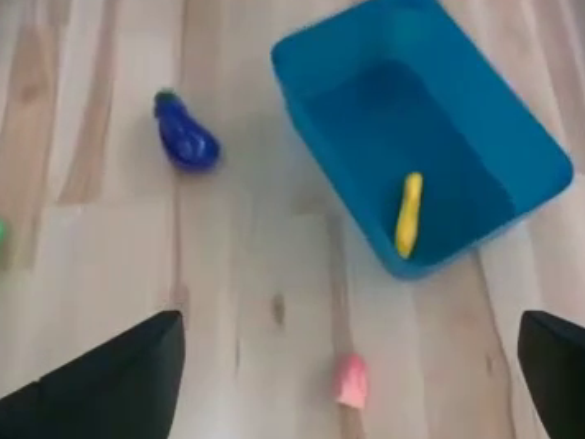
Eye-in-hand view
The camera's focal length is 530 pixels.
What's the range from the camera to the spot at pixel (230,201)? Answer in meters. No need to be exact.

Roughly 0.40 m from the viewpoint.

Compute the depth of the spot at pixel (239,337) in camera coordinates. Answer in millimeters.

Roughly 359 mm from the viewpoint.

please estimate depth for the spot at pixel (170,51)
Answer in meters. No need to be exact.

Close to 0.45 m.

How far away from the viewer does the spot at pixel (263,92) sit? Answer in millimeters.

432 mm.

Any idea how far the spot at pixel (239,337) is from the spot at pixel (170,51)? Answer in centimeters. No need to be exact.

Around 24 cm, point to point.

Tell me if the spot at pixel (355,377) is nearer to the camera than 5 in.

no

